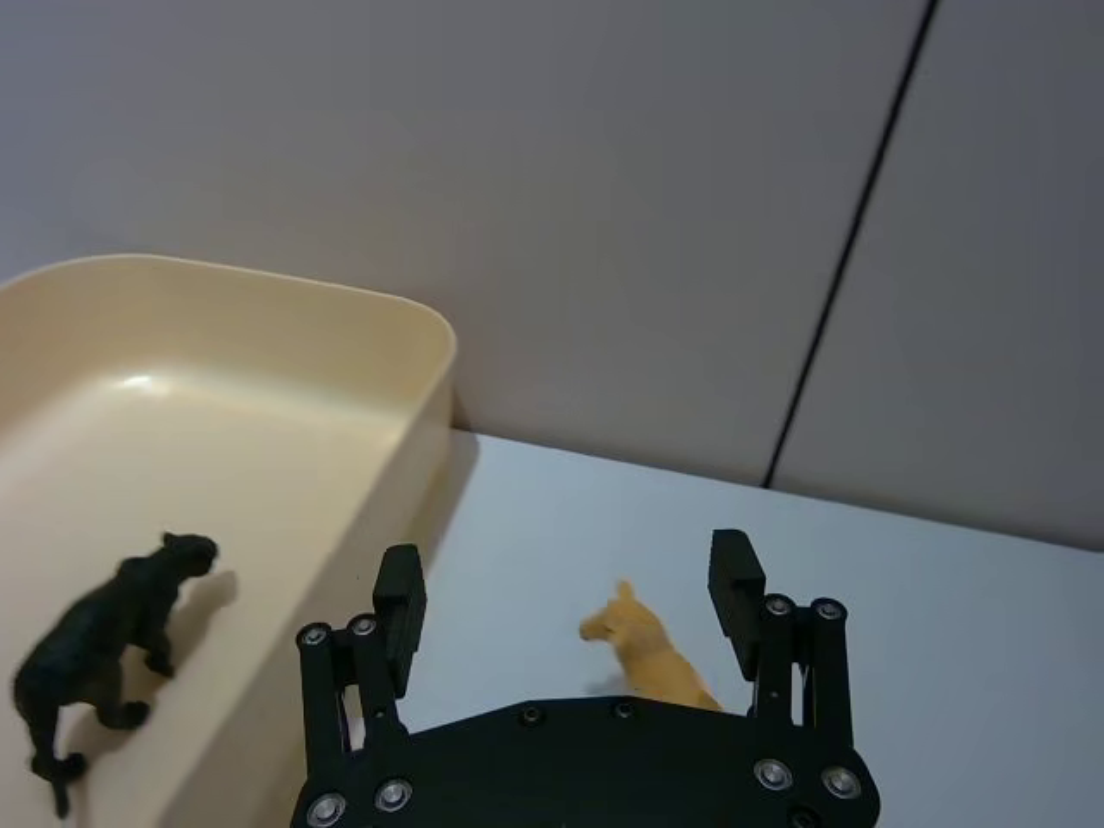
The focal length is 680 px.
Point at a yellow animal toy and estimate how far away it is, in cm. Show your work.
Pixel: (651, 656)
Edges: (624, 682), (673, 643)
Size in pixels = sqrt((673 - 624)^2 + (682 - 643)^2) = 63 px
Physical size ≈ 2.3 cm
Distance from the camera = focal length * physical size / size in pixels = 680 * 2.3 / 63 = 24.8 cm
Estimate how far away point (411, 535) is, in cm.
33.6
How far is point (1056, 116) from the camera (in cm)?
23.0
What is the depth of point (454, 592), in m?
0.314
